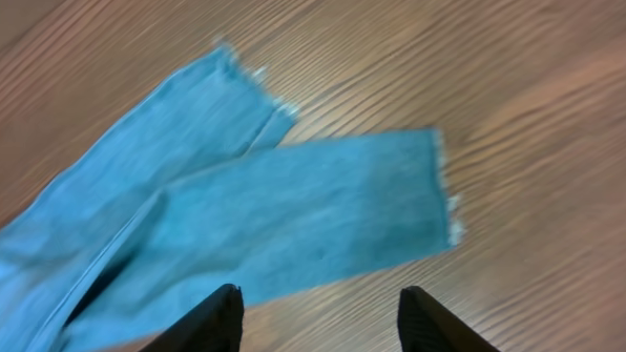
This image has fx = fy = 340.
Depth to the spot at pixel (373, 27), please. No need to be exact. 35 centimeters
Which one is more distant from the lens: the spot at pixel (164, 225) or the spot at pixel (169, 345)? The spot at pixel (164, 225)
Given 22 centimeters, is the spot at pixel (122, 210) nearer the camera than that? No
